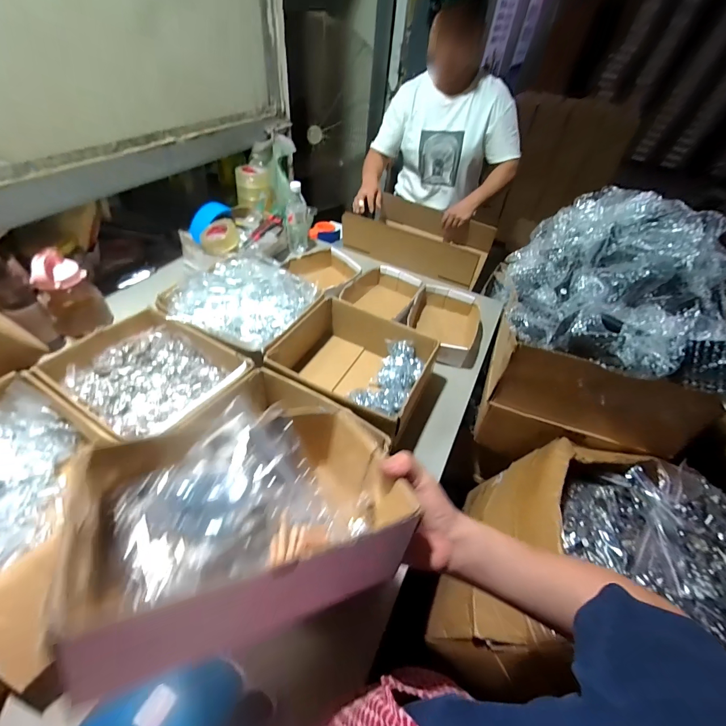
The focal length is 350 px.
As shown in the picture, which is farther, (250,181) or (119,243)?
(250,181)

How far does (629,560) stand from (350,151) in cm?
236.5

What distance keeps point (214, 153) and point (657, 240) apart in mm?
1152

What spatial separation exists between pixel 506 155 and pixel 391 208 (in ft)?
2.194

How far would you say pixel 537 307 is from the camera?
64.5 cm

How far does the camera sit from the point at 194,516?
28.9cm

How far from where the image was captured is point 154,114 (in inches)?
34.91

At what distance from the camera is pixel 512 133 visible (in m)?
1.232

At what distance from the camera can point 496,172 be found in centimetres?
130.0

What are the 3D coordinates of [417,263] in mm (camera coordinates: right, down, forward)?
(181, -333, 1167)

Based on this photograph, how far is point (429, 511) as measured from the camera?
33.8cm

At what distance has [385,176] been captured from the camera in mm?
2200

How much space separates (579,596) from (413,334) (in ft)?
1.883

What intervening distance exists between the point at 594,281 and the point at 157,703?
0.878 meters

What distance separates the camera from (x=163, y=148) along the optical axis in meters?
0.932

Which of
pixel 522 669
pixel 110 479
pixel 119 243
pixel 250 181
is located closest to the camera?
pixel 110 479

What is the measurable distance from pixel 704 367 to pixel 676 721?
20.99 inches

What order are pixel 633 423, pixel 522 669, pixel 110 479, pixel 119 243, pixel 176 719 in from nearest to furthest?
pixel 110 479 < pixel 176 719 < pixel 522 669 < pixel 633 423 < pixel 119 243

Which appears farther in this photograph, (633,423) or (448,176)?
(448,176)

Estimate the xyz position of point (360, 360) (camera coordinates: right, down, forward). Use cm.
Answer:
(-0.6, -0.6, 87.5)

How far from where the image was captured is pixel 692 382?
0.552 metres

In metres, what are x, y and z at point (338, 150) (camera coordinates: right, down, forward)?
(-0.120, -1.033, 1.698)

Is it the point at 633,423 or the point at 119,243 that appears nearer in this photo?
the point at 633,423
